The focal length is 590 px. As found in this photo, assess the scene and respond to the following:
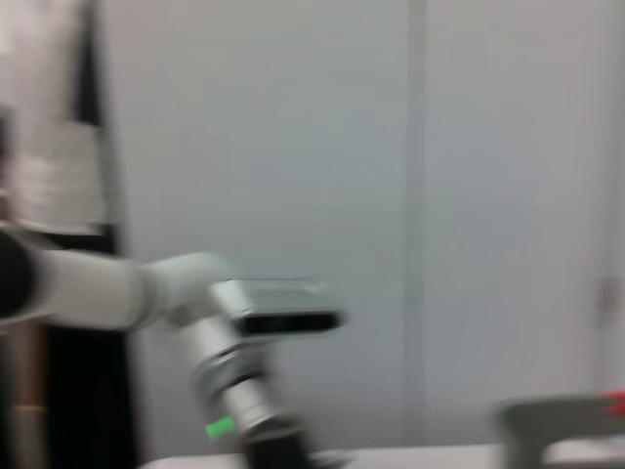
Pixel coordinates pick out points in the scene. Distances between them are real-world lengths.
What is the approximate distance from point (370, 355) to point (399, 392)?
0.223 ft

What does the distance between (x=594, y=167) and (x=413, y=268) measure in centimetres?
25.4

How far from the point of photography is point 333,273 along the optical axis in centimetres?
79.6

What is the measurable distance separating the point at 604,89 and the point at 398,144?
25.1 centimetres

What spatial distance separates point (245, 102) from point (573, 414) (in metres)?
0.507

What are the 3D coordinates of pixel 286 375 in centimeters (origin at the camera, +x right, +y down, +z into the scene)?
(-4.5, 19.5, 84.0)

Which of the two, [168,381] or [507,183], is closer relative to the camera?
[507,183]

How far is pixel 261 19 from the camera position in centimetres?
72.3

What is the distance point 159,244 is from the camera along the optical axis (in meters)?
0.813

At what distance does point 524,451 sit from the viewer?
0.492 meters

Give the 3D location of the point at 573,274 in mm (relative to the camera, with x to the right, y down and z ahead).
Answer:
(331, 47, 774)

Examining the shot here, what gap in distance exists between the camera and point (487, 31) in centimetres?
71.1

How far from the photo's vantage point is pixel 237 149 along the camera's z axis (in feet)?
2.509

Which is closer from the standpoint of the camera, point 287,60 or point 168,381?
point 287,60

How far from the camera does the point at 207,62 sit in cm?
73.8

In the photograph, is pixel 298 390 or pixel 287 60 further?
pixel 298 390

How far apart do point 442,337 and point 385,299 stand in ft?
0.311

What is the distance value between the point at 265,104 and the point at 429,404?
46.5 centimetres

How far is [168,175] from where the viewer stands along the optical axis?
0.784m

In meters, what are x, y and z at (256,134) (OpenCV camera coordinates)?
(-0.080, -0.133, 0.757)

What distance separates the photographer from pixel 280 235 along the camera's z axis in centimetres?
79.0
